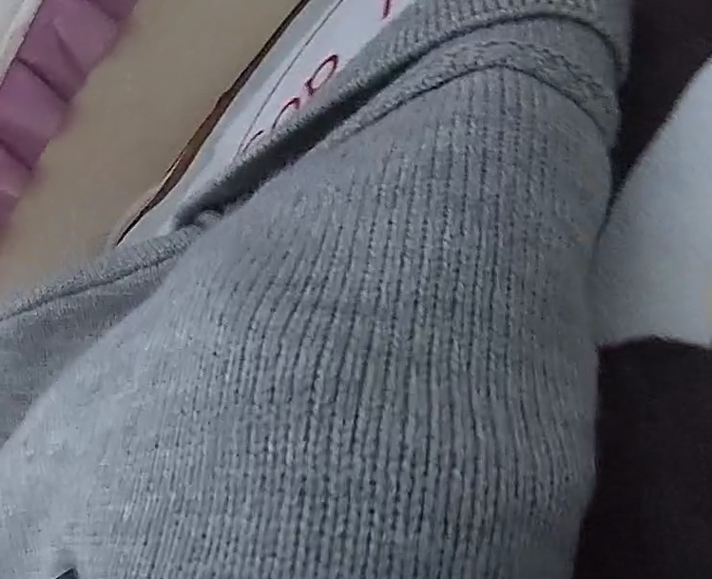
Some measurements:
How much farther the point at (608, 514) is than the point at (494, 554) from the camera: 1.8 inches.
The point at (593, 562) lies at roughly 5.1 inches from the camera.
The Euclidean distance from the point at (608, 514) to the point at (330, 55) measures 9.7 inches.
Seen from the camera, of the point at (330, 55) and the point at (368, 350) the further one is the point at (330, 55).
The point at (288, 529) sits 3.4 inches from the camera.
